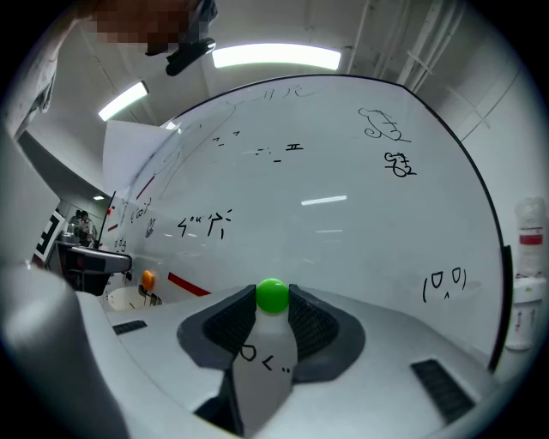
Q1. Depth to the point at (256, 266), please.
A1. approx. 12.4 cm

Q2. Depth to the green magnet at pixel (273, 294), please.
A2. approx. 10.6 cm

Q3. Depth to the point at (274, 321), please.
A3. approx. 10.2 cm

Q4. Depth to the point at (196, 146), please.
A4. approx. 23.3 cm

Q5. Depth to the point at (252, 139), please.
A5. approx. 19.4 cm

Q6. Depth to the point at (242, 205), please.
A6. approx. 15.2 cm

